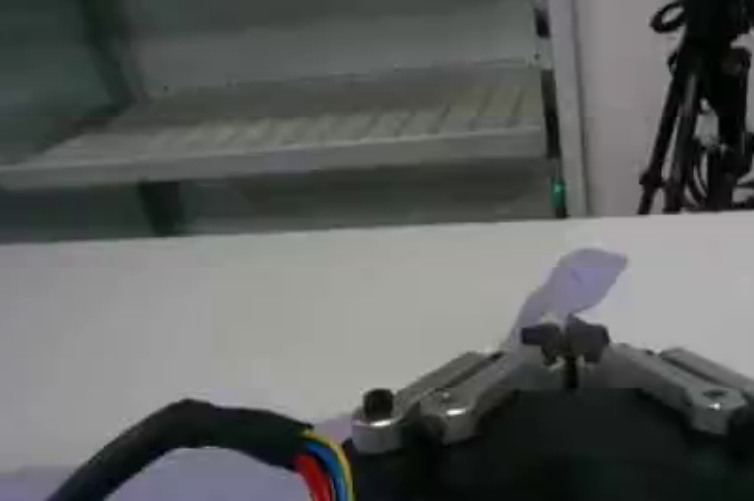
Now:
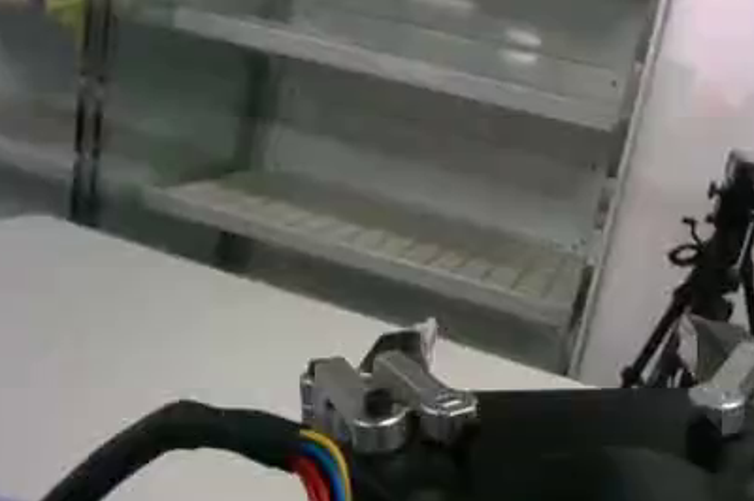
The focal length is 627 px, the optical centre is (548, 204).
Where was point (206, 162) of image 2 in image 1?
[70, 114]
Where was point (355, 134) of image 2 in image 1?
[231, 16]
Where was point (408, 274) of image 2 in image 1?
[339, 156]
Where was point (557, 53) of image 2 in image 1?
out of view
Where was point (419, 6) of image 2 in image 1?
out of view
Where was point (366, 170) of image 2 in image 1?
[265, 55]
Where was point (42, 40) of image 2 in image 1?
out of view
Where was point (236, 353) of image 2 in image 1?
[37, 360]
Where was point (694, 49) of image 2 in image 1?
out of view
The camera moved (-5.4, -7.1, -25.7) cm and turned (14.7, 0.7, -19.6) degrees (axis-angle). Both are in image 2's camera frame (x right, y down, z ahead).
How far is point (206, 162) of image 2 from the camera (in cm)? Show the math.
In image 1: (70, 114)
Lens distortion: small
With the camera's turn undone = (70, 114) rotated by (-14.7, -0.7, 19.6) degrees = (105, 120)
Parallax in x = 105 − 206 = -101 px
Pixels from centre = 105 − 548 = -443 px
Depth = (focal length × move right − pixels from centre × move ahead) / parallax = (627 × (-5.4) − (-443) × (-25.7)) / (-101) = (-3385.8 − 11385.1) / (-101) = -14770.9 / (-101) = 146.2 cm
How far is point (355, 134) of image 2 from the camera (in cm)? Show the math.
In image 1: (231, 16)
Lens distortion: small
With the camera's turn undone = (231, 16) rotated by (-14.7, -0.7, 19.6) degrees = (292, 89)
Parallax in x = 292 − 355 = -63 px
Pixels from centre = 292 − 548 = -256 px
Depth = (focal length × move right − pixels from centre × move ahead) / parallax = (627 × (-5.4) − (-256) × (-25.7)) / (-63) = (-3385.8 − 6579.2) / (-63) = -9965 / (-63) = 158.2 cm
